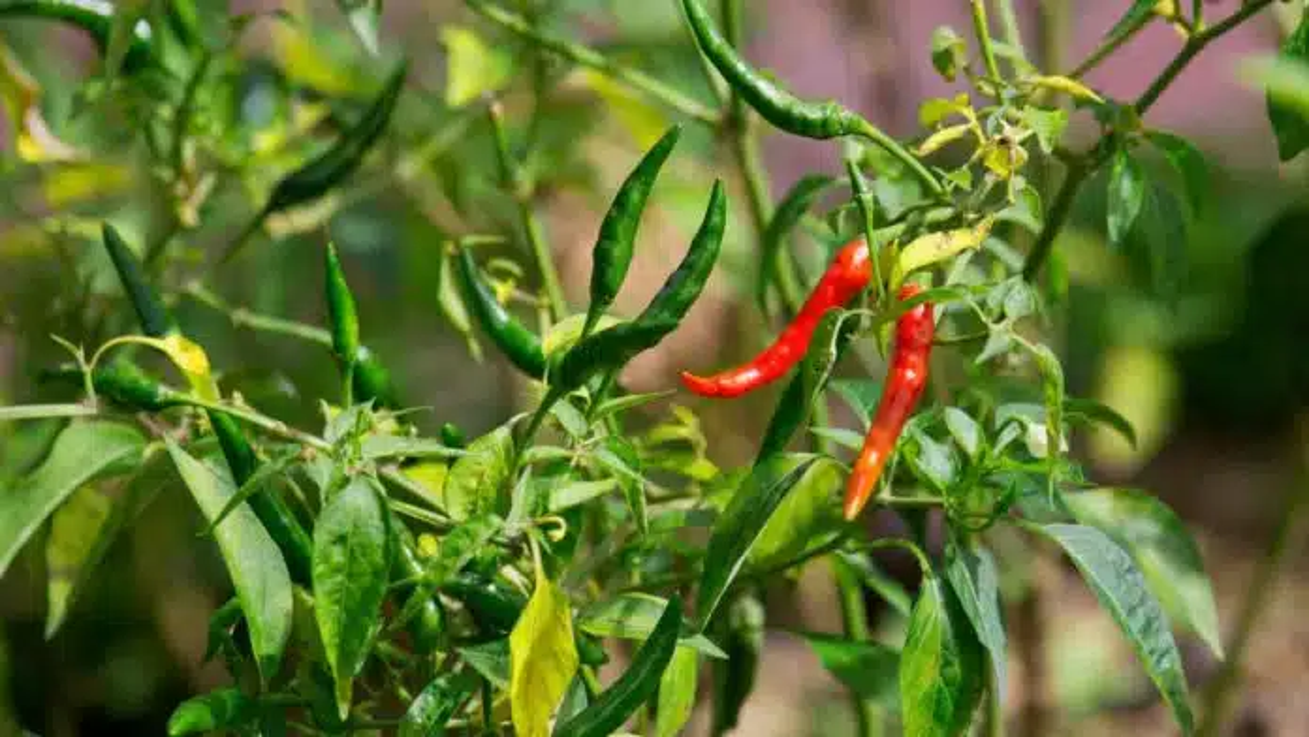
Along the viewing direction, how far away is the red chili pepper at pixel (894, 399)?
Approximately 62.8 cm.
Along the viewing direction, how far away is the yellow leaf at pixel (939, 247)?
Approximately 61.7 cm.
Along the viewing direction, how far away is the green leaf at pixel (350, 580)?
Approximately 58.9 cm.
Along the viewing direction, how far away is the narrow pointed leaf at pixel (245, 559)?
Approximately 62.0 cm.
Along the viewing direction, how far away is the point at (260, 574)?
Approximately 62.0 cm.
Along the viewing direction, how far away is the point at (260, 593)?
Approximately 61.6 cm.
